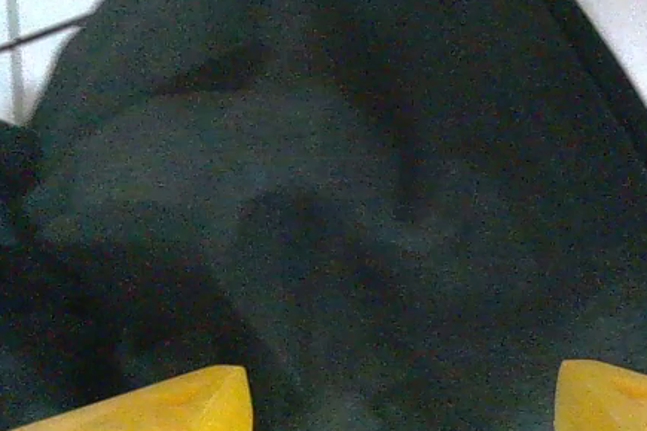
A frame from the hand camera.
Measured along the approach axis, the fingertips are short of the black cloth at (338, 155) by 11 centimeters.
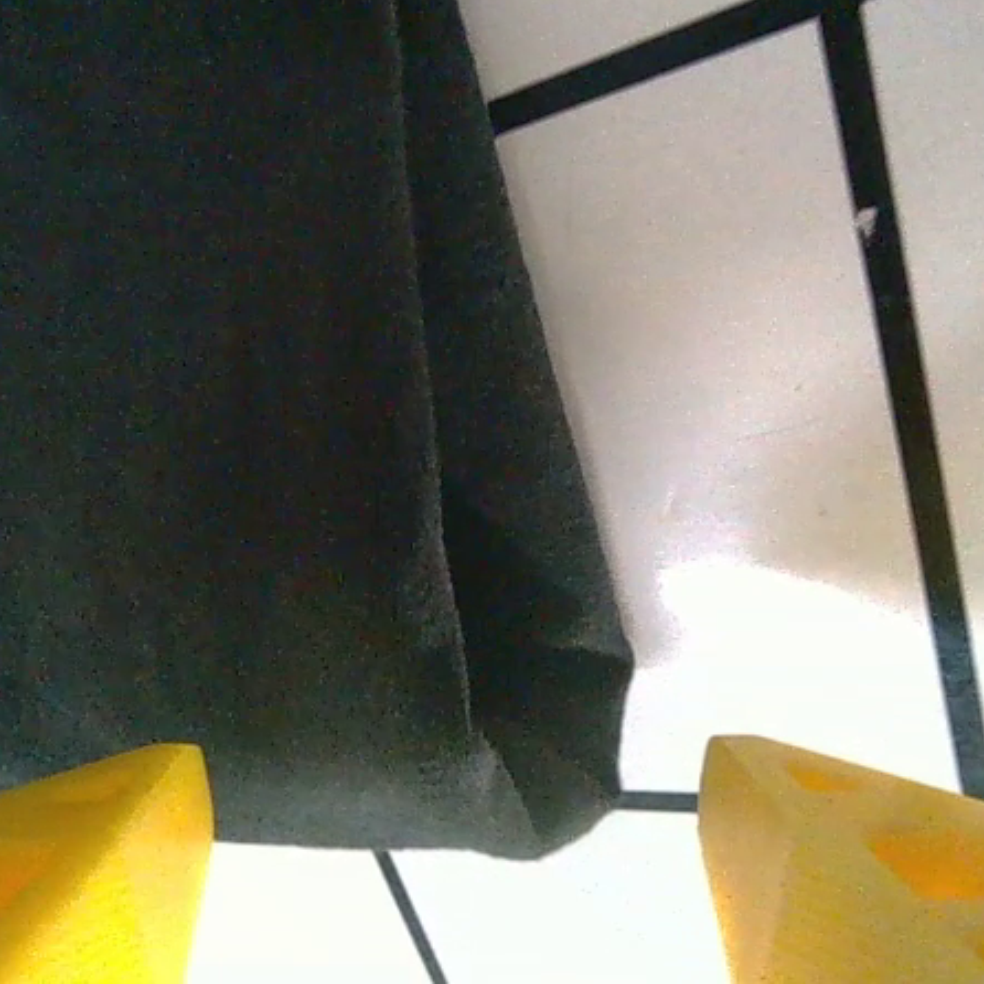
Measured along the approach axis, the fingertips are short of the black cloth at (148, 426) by 5 centimeters.
